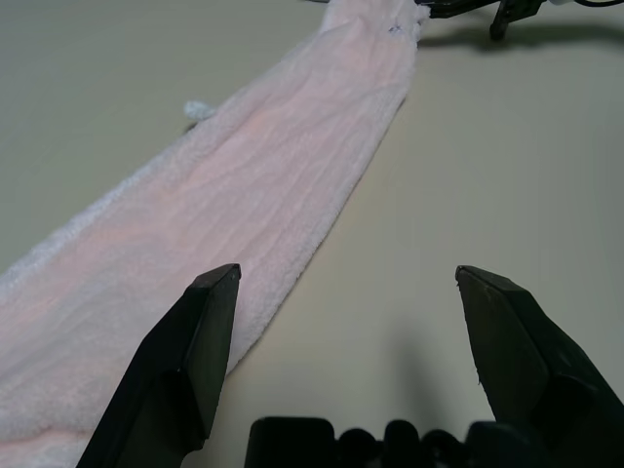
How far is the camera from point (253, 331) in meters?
0.165

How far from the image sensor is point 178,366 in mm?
72

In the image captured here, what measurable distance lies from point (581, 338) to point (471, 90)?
0.716 ft

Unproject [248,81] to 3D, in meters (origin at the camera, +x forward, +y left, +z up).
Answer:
(0.332, 0.055, 0.135)

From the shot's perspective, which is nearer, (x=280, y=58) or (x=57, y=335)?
(x=57, y=335)

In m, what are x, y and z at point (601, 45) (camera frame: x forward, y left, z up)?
(0.354, -0.269, 0.177)

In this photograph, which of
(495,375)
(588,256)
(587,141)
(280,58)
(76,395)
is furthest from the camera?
(280,58)

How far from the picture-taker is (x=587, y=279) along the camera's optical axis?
18.1 cm

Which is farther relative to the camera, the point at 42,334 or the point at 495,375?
the point at 42,334

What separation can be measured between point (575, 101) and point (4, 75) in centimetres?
49.8

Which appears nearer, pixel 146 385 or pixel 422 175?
pixel 146 385

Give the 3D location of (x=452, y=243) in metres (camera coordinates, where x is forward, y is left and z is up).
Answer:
(0.199, -0.073, -0.004)

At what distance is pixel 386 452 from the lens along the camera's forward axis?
0.194 feet

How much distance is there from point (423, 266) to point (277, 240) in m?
0.076

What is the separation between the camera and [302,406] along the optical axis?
0.482 ft

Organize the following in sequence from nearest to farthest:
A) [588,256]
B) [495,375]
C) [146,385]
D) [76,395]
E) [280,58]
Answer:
[146,385] → [495,375] → [76,395] → [588,256] → [280,58]

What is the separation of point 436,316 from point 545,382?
0.101m

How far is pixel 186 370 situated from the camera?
73 millimetres

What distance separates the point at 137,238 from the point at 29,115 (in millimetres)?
193

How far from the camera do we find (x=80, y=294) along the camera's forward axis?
0.181m

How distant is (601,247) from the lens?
0.194 metres

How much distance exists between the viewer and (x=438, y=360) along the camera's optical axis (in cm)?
15.7

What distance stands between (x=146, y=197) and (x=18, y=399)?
0.406 ft
